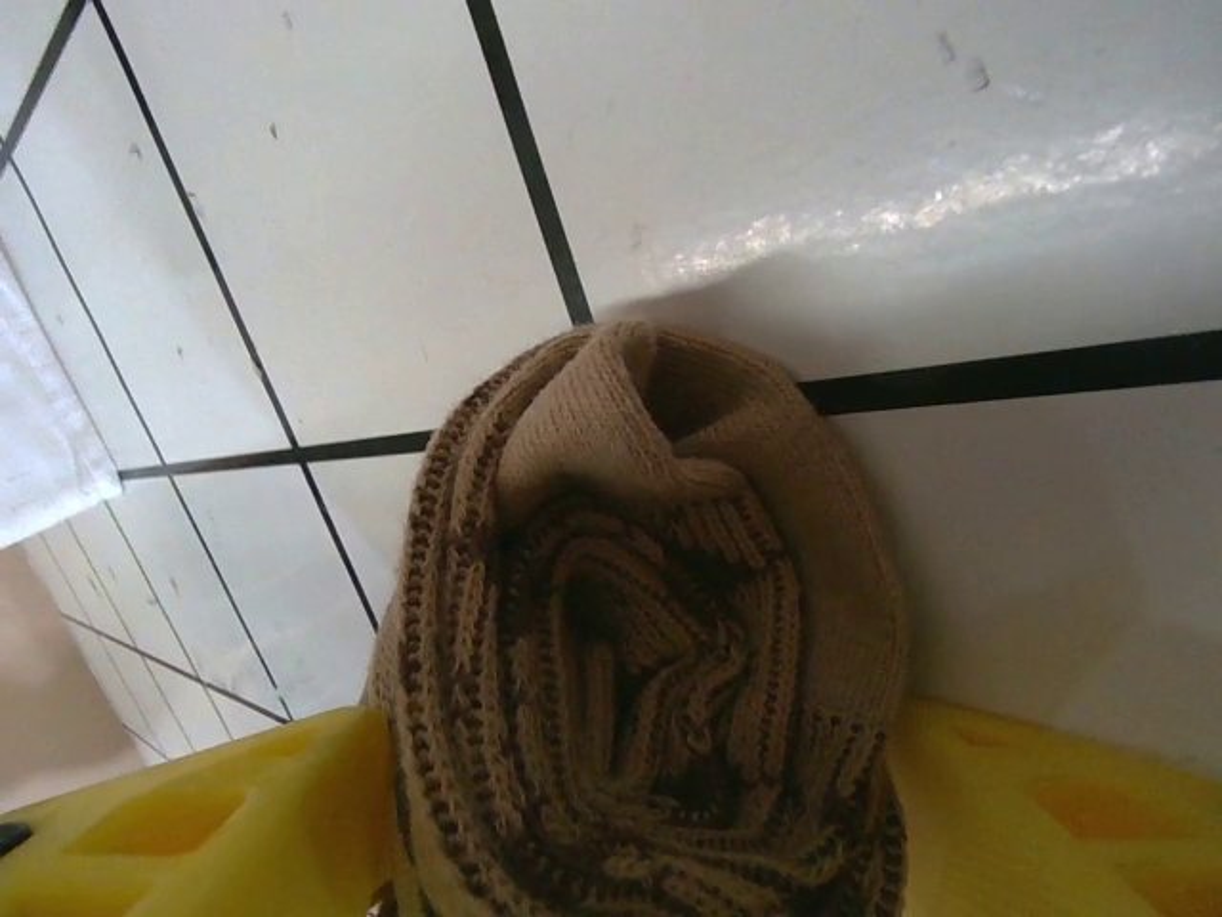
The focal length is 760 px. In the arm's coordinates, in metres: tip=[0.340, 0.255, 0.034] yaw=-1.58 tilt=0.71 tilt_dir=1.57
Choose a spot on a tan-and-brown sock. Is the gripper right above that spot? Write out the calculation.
Tan-and-brown sock: pixel (640, 650)
Spot straight below the gripper: (626, 745)
Error right in the picture ≈ 0.000 m
Error up in the picture ≈ 0.014 m
Picture right, in the arm's axes = (cos(yaw), sin(yaw)) = (cos(-1.58), sin(-1.58)) = (-0.009, -1.000)
Picture up, in the arm's axes = (-sin(yaw), cos(yaw)) = (1.000, -0.009)
Move = error right × picture right + error up × picture up = 0.000 × (-0.009, -1.000) + 0.014 × (1.000, -0.009) = (0.014, 0.000) m
Goal = tip + move = (0.340, 0.255) + (0.014, 0.000) = (0.354, 0.255) m
Distance to move = √(0.014² + 0.000²) = 0.014 m
Lined up (within 0.02 m)? 0.014 < 0.02, so yes
